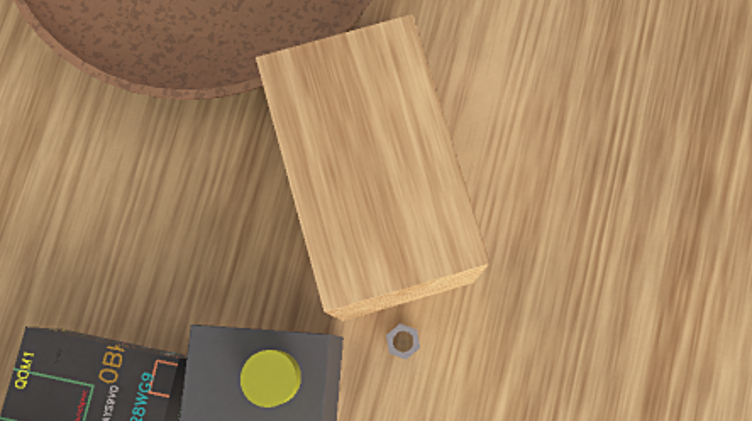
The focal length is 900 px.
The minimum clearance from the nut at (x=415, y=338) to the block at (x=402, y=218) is 1.0 cm.
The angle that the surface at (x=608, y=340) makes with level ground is 0°.
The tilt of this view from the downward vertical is 9°.
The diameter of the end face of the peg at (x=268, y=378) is 2.3 cm.
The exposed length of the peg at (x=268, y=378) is 1.7 cm.
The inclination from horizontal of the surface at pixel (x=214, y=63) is 25°.
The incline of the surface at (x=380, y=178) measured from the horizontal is 0°.
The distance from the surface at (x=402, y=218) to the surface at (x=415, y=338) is 10.5 cm.
